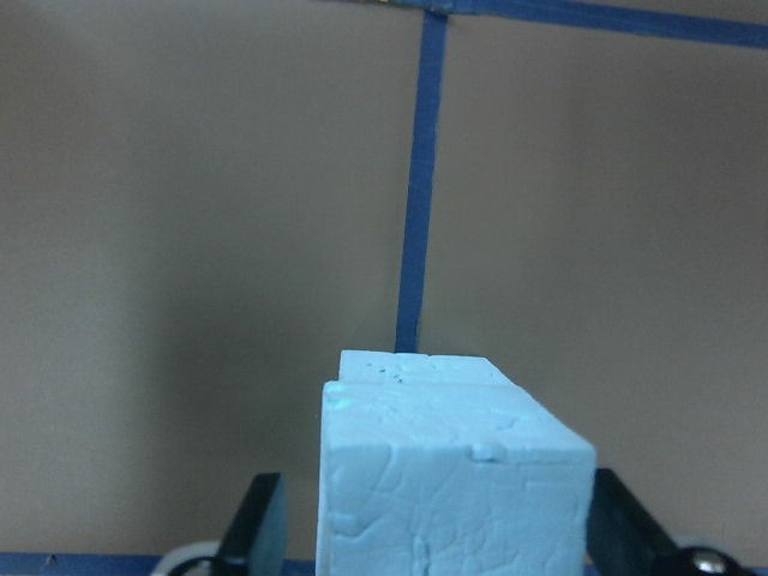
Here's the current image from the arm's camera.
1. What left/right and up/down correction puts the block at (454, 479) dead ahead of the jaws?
Aligning the claw with the block at (454, 479) in the gripper's frame takes 0.2 inches to the right and 0.5 inches up.
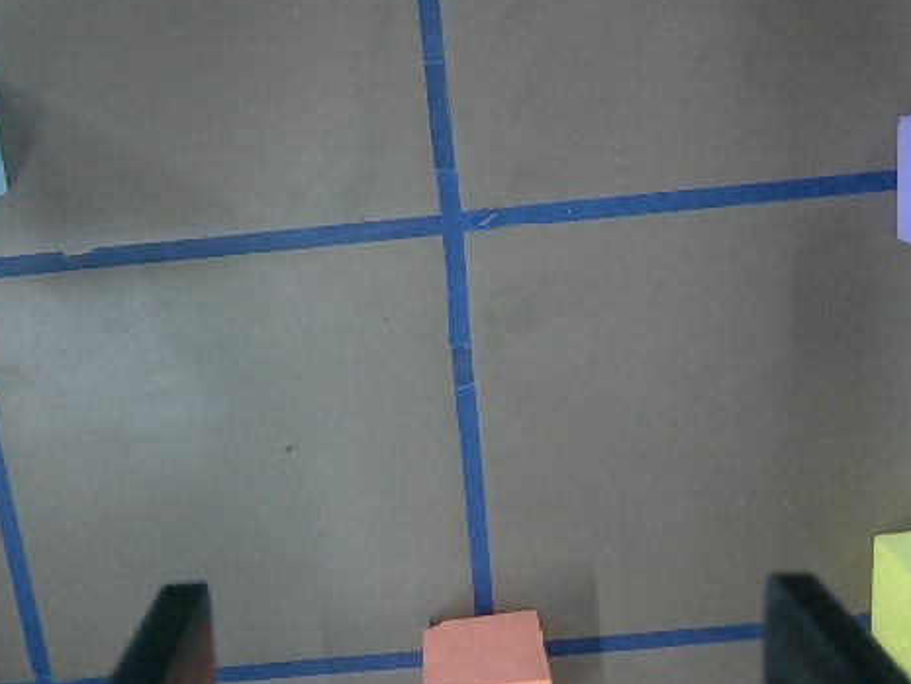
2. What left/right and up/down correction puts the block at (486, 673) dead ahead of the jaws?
Aligning the claw with the block at (486, 673) in the gripper's frame takes 0.9 inches to the right and 6.6 inches down.
